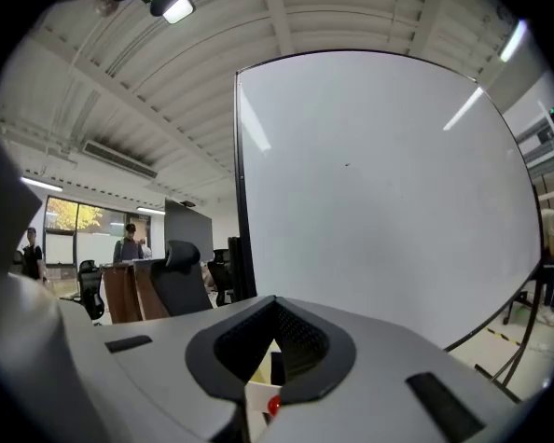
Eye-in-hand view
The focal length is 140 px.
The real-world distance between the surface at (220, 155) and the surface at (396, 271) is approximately 3.97 m.
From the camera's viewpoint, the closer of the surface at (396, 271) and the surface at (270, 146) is the surface at (396, 271).
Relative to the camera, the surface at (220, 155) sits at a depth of 3.31 m.
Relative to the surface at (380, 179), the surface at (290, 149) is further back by 0.05 m.
